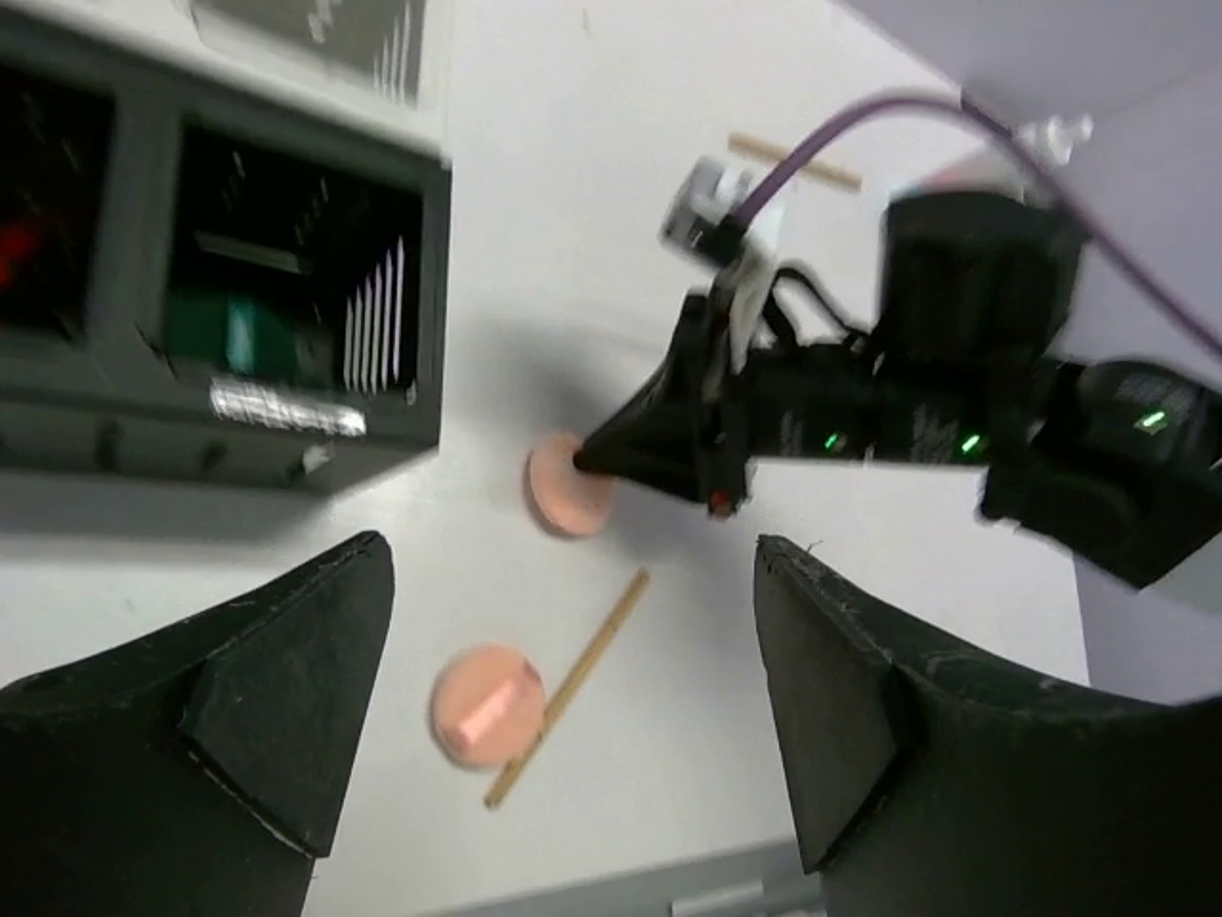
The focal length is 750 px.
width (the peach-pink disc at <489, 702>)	0.058 m
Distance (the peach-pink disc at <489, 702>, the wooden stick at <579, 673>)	0.059 m
